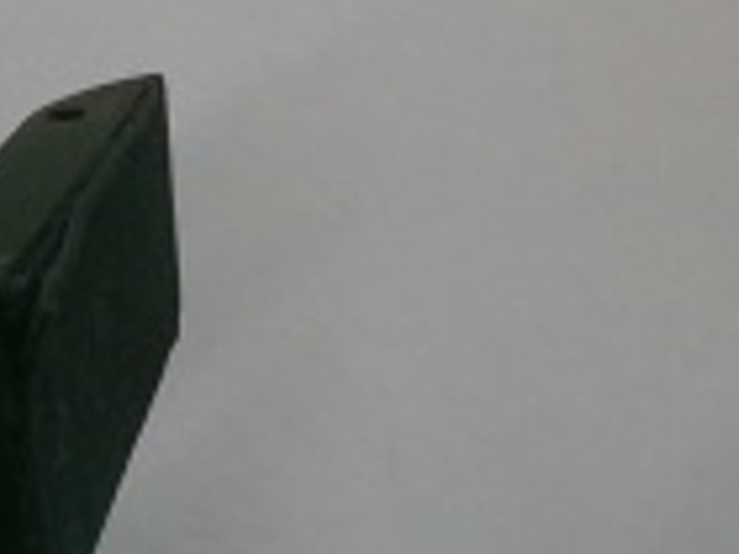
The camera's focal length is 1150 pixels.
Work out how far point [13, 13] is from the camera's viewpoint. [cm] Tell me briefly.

Around 18.8 cm.

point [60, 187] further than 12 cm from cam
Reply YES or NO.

NO

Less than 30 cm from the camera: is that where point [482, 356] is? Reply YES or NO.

YES

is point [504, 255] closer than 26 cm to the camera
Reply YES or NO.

YES

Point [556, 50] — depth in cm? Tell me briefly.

Roughly 23.4 cm.

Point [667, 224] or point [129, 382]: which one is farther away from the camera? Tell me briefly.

Point [667, 224], it's more distant.

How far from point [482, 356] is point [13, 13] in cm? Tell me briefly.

Roughly 9.6 cm in a straight line.

